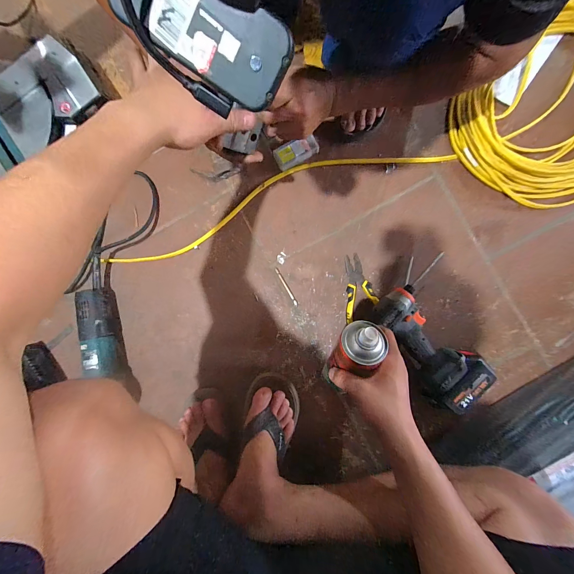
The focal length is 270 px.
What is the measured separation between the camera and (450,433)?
0.53 m

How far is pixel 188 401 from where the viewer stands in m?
0.59

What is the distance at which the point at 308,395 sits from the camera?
58.6 cm

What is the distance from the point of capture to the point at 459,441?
1.695 ft

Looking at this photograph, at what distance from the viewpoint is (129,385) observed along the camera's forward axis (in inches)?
23.87

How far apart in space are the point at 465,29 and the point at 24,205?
1.648 feet

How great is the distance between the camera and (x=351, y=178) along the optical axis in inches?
23.23

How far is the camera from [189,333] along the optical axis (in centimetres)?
61.5

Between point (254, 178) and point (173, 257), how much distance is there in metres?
0.26

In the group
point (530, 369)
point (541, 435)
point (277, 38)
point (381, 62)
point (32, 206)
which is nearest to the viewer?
point (277, 38)

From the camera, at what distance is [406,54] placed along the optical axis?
0.36 metres

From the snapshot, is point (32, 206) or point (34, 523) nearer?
point (34, 523)

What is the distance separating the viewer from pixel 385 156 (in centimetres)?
58.3

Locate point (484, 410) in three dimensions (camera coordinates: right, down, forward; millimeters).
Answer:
(369, 232, 503)

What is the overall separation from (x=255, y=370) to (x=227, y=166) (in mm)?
454

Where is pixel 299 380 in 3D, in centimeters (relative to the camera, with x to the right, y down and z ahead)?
(2.8, 20.3, 58.8)

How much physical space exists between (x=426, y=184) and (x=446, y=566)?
1.987ft

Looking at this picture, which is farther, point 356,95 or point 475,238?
point 475,238

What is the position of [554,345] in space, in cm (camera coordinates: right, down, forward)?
(53.9, 11.8, 54.2)

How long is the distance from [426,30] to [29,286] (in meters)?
0.51

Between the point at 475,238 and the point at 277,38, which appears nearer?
the point at 277,38

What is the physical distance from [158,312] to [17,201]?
0.45m

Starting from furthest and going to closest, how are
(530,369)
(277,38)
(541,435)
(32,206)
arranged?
(530,369) → (541,435) → (32,206) → (277,38)
